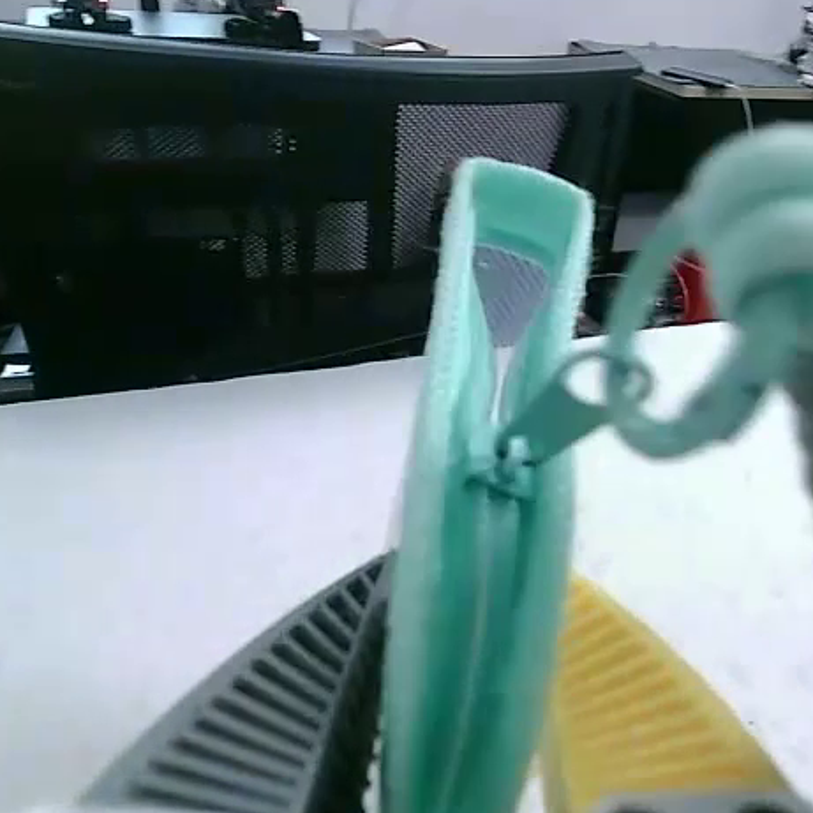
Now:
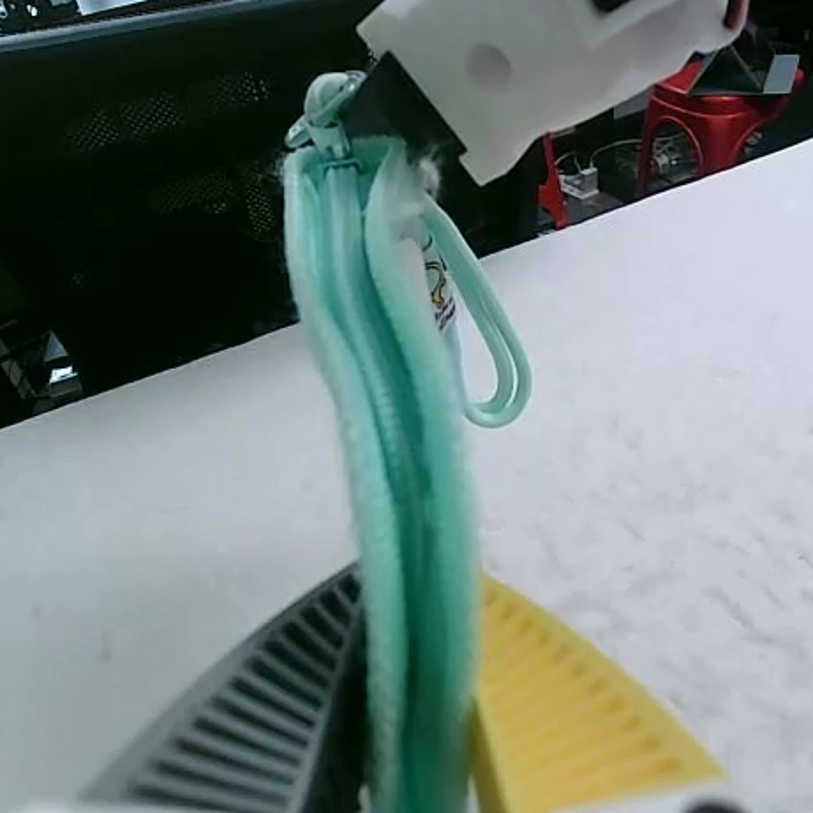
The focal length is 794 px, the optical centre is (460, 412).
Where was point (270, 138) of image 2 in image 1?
[292, 189]
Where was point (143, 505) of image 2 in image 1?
[71, 524]
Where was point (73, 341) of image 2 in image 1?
[41, 339]
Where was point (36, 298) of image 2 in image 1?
[12, 290]
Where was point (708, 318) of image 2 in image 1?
[684, 457]
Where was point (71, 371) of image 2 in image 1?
[28, 369]
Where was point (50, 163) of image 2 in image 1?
[66, 161]
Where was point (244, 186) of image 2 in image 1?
[254, 228]
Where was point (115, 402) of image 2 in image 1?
[68, 412]
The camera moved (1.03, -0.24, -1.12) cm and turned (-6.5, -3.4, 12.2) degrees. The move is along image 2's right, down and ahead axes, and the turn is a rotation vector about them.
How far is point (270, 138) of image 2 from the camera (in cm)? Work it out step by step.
In image 1: (292, 189)
Lens distortion: small
Corrected for the turn = (292, 189) rotated by (6.5, 3.4, -12.2) degrees = (281, 130)
Parallax in x = 281 - 270 = 11 px
Pixels from centre = 281 - 460 = -179 px
Depth = (focal length * move right - pixels from centre * move ahead) / parallax = (794 * 1.03 - (-179) * (-1.12)) / 11 = (817.82 - 200.48) / 11 = 617.34 / 11 = 56.1 cm
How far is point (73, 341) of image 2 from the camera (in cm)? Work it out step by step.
In image 1: (41, 339)
Lens distortion: small
Corrected for the turn = (41, 339) rotated by (6.5, 3.4, -12.2) degrees = (80, 335)
Parallax in x = 80 - 73 = 7 px, too small to triangulate
Estimated depth ~ 64.9 cm
